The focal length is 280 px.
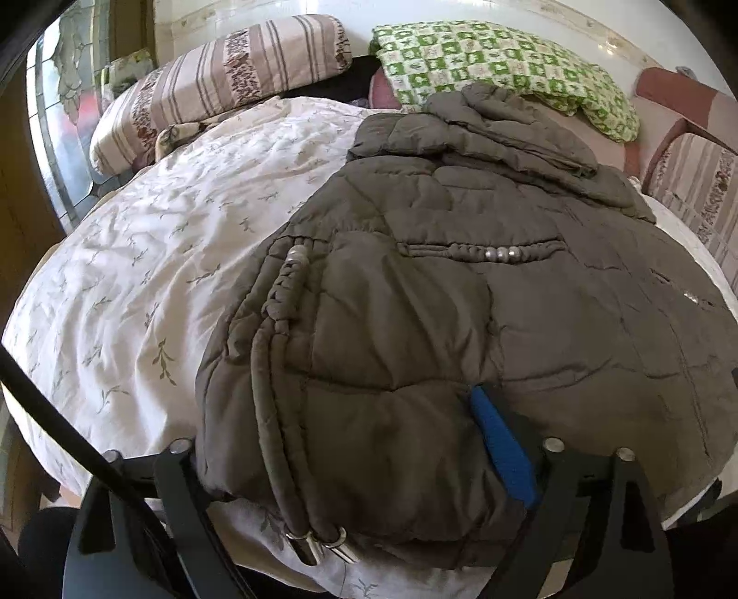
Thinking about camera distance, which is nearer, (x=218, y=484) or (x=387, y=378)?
(x=218, y=484)

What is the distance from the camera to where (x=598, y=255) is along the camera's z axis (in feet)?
0.537

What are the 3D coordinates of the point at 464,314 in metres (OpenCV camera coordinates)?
(0.043, 0.002, 0.121)

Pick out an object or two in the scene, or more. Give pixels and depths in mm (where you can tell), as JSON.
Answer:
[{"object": "striped cushion", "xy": [701, 184]}, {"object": "striped pillow", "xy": [222, 79]}, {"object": "green checked pillow", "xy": [498, 65]}, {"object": "large grey-brown padded jacket", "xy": [461, 300], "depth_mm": 126}]

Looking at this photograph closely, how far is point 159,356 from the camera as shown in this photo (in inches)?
4.69

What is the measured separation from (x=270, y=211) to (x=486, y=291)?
20.1 cm

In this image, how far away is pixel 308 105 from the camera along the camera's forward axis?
54.7 cm

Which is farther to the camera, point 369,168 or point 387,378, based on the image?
point 369,168

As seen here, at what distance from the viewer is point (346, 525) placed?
0.067 meters

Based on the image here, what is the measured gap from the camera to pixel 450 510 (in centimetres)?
6.9

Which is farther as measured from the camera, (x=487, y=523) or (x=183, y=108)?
(x=183, y=108)

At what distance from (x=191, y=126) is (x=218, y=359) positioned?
698mm

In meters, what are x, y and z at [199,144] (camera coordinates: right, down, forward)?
(-0.372, -0.364, 0.473)

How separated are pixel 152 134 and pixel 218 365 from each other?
77.0 centimetres

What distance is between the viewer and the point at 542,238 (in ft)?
0.571

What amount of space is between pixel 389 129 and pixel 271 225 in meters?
0.200

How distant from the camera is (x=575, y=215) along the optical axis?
22.8cm

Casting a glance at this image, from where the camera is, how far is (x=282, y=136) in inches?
18.25
